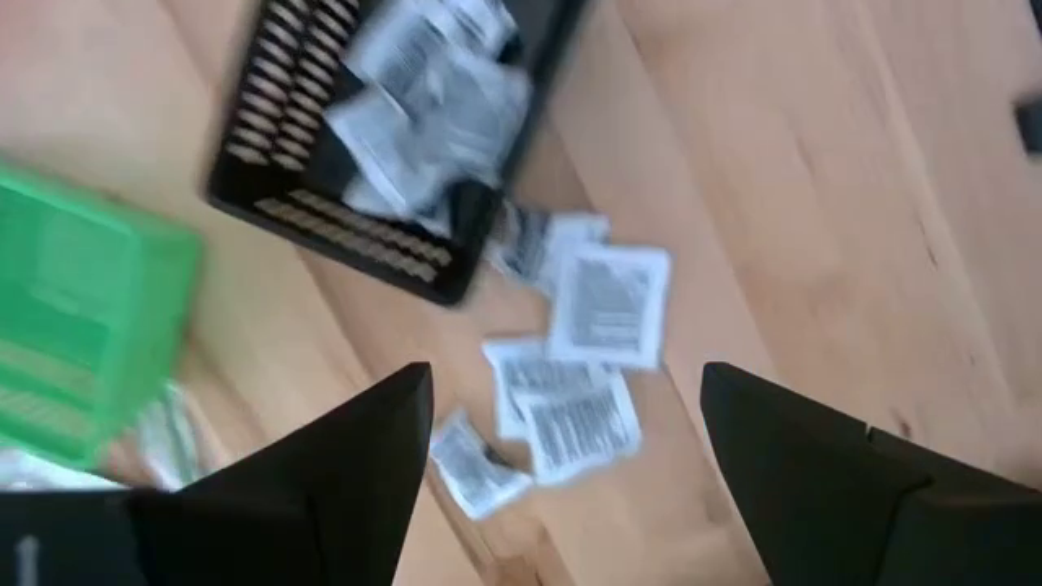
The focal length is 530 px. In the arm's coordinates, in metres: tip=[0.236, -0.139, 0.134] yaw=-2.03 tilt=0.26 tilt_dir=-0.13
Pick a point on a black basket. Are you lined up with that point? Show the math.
Black basket: at (407, 132)
Spot straight below the gripper: (574, 308)
Offset right in the image ≈ -0.069 m
Offset up in the image ≈ 0.077 m
Image right, in the arm's axes = (cos(yaw), sin(yaw)) = (cos(-2.03), sin(-2.03)) = (-0.443, -0.896)
Image up, in the arm's axes = (-sin(yaw), cos(yaw)) = (0.896, -0.443)
Move = offset right × image right + offset up × image up = -0.069 × (-0.443, -0.896) + 0.077 × (0.896, -0.443) = (0.100, 0.028) m
Target = tip + move = (0.236, -0.139) + (0.100, 0.028) = (0.336, -0.111) m
Distance to move = √(0.100² + 0.028²) = 0.104 m
Lined up (within 0.02 m)? 0.104 ≥ 0.02, so no
